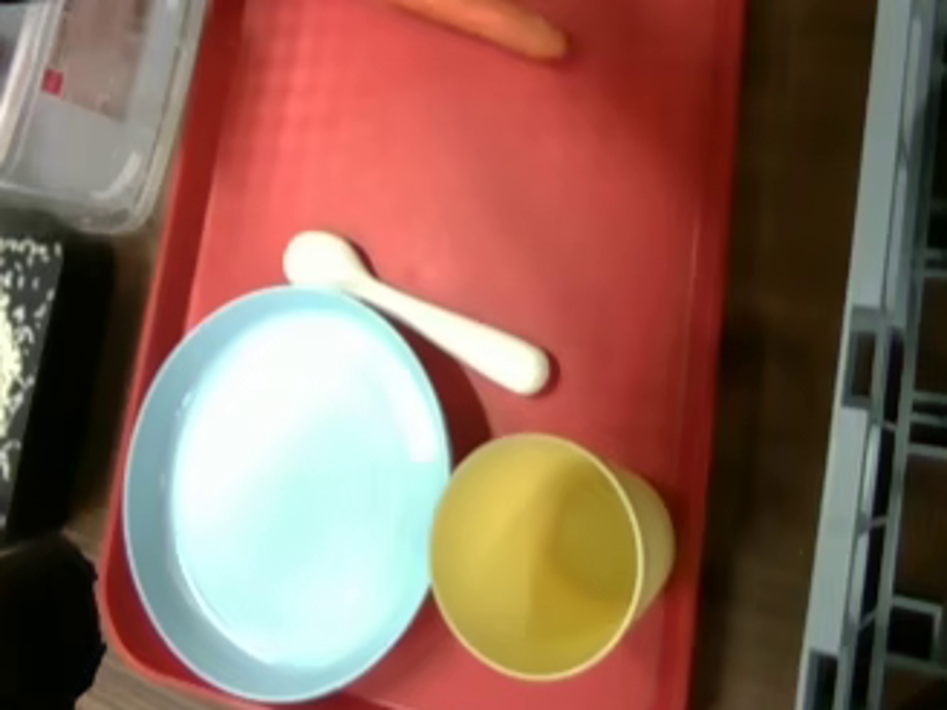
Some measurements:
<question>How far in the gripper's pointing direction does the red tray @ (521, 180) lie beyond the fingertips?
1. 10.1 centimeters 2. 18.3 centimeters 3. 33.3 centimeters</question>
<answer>3</answer>
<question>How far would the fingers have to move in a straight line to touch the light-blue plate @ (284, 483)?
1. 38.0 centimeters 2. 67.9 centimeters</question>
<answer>1</answer>
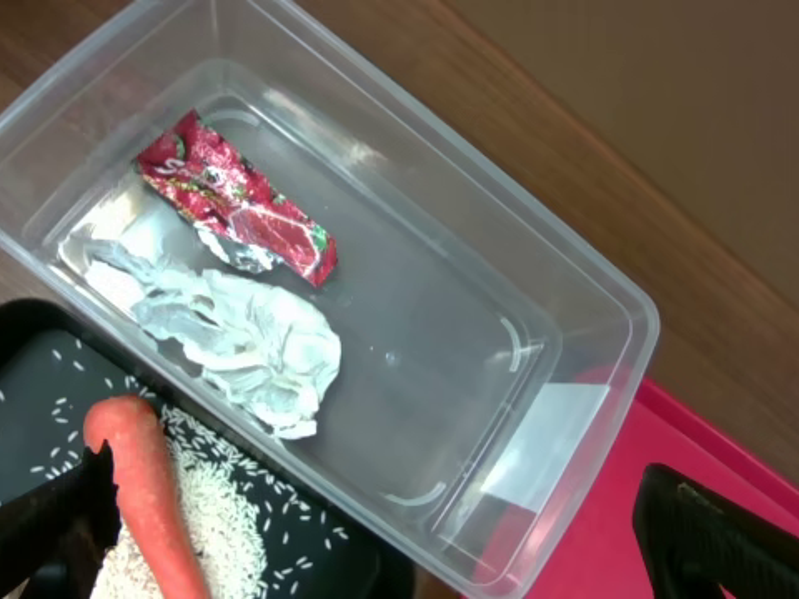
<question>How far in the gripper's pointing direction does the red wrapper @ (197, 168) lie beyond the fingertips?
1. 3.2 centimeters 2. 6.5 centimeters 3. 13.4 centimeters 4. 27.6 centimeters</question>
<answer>4</answer>
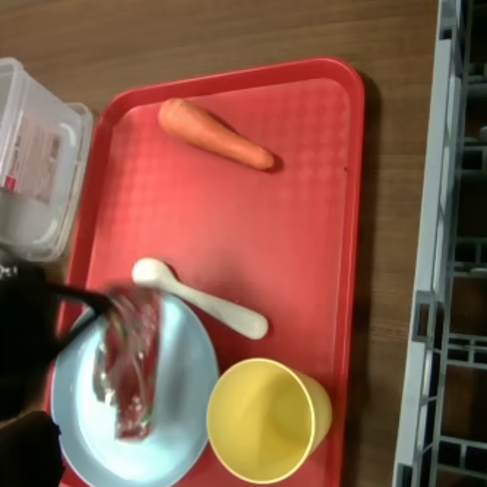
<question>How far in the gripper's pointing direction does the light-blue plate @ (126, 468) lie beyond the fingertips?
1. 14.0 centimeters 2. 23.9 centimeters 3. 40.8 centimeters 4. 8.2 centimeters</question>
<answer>2</answer>
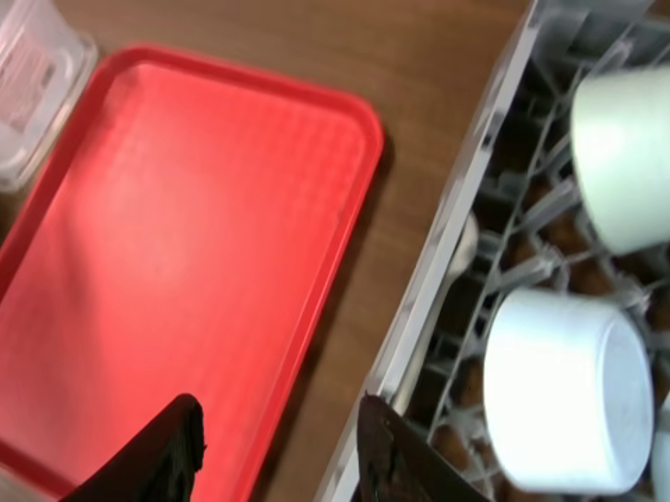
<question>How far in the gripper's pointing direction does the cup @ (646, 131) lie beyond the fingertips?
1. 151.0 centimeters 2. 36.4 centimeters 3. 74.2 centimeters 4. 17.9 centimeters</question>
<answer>4</answer>
